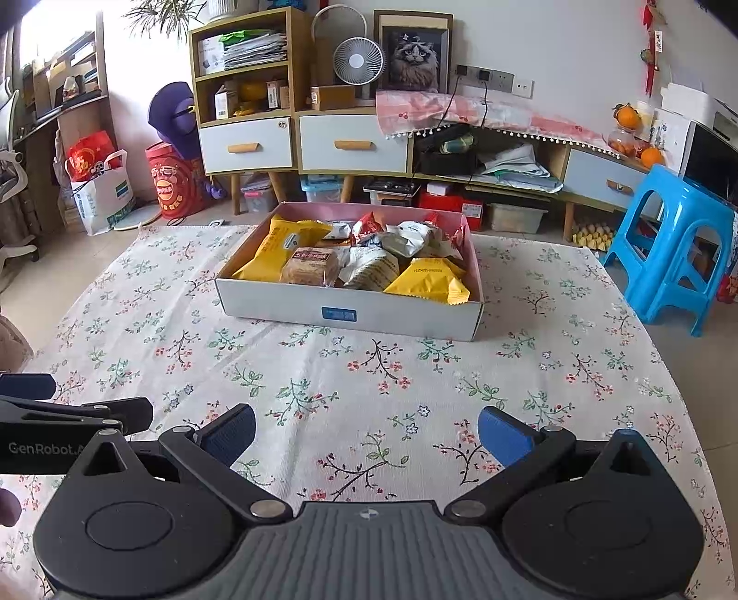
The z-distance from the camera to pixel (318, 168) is 42.6 inches.
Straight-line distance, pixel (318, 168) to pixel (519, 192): 27.2 inches.
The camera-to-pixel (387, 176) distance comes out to 44.5 inches.
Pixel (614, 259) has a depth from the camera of 40.1 inches.
